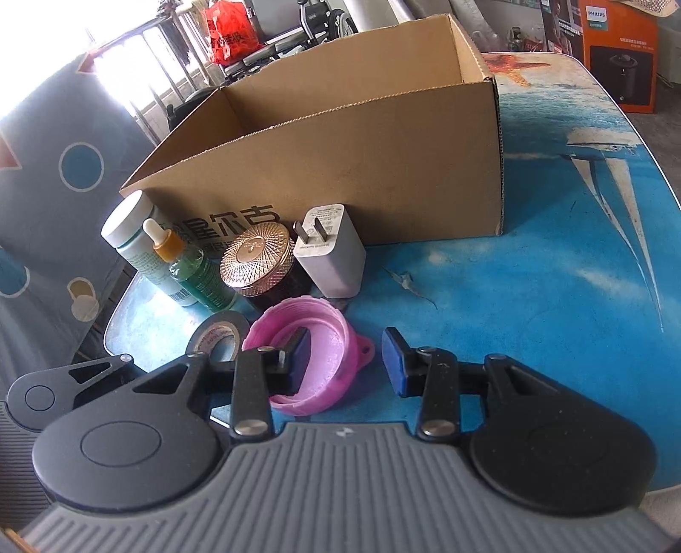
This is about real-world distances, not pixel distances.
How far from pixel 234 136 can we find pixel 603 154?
447mm

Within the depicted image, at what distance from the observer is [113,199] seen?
112.3 cm

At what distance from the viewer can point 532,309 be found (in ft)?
0.551

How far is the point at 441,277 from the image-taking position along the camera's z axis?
0.206 metres

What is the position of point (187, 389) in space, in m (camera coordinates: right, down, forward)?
(-0.038, 0.030, 0.065)

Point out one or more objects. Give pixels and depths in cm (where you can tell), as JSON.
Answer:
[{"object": "barred window", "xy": [141, 106]}, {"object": "red plastic bag", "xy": [227, 34], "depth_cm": 110.2}, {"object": "blue sea-print table", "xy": [574, 255], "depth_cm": 17.6}]

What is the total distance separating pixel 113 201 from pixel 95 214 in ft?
0.354

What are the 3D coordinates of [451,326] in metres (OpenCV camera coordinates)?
(0.063, 0.038, 0.183)

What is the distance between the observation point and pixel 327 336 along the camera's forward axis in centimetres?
17.6

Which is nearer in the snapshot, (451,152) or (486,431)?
(486,431)

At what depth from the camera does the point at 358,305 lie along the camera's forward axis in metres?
0.217

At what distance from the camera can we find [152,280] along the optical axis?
0.809ft

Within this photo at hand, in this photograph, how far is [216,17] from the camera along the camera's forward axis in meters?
1.037

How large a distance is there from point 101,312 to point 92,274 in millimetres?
171

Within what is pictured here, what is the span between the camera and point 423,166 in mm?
175

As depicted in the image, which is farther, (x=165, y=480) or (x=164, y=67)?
(x=164, y=67)

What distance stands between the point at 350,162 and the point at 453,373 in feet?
0.451
